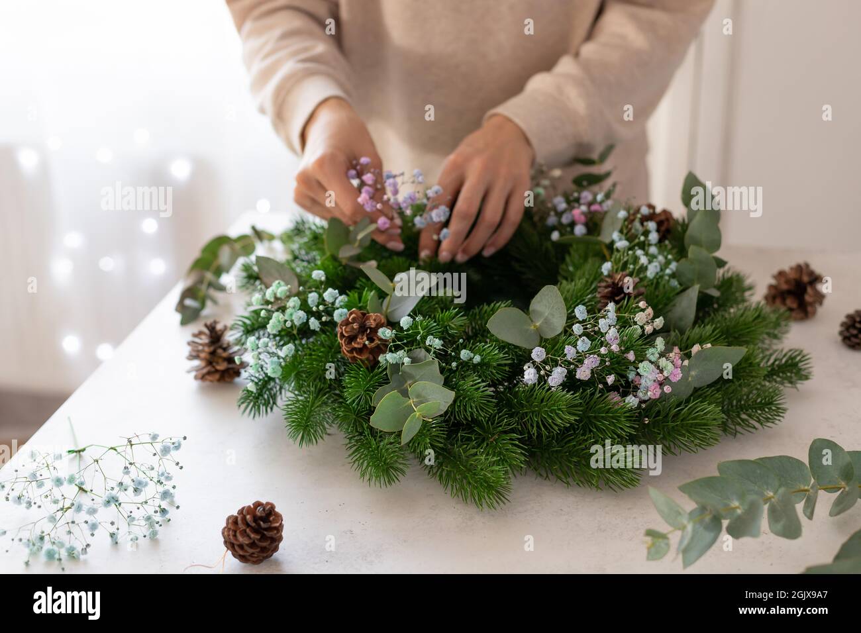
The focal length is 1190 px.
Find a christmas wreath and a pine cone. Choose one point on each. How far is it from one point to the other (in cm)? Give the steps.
Christmas wreath: pixel (504, 337), depth: about 81.7 cm
Pine cone: pixel (253, 532), depth: about 76.2 cm
Offset in the image plane: about 20.5 cm
Depth offset = 81.7 - 76.2 = 5.5 cm
Straight-line distance = sqrt(offset in the image plane^2 + depth offset^2) = sqrt(20.5^2 + 5.5^2) = 21.2 cm
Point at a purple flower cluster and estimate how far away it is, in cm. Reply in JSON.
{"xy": [393, 197], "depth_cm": 101.8}
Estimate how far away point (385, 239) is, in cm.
97.2
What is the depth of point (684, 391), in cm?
84.4
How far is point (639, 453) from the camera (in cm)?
83.5
